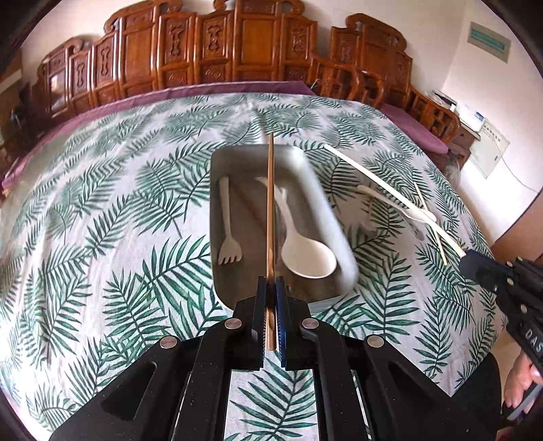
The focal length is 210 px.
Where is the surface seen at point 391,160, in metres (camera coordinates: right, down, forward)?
(0.271, -0.158, 0.394)

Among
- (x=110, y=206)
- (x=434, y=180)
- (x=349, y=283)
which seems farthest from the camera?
(x=434, y=180)

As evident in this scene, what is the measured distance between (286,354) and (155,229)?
0.747 ft

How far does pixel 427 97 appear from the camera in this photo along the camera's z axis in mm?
909

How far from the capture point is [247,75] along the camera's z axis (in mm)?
943

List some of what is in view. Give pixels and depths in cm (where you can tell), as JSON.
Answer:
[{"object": "grey tray", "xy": [322, 200], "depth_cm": 21.9}, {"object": "white fork", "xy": [225, 221], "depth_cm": 24.0}, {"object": "white spoon", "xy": [305, 257], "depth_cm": 20.3}, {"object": "brown chopstick", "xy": [270, 203]}]

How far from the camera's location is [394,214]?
0.957ft

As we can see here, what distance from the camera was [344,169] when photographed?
13.42 inches

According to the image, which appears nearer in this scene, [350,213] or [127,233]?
[127,233]

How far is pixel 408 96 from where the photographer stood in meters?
1.049

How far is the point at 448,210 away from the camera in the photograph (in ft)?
1.067

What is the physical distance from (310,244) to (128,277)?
0.678ft

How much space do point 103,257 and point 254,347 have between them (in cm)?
24.0

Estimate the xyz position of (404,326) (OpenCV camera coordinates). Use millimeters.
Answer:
(156, 111, 189)

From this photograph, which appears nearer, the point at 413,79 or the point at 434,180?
the point at 434,180

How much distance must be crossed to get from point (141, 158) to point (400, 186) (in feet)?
1.589

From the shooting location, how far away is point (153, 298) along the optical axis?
18.2cm

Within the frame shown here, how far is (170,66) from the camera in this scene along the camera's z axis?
0.797 m
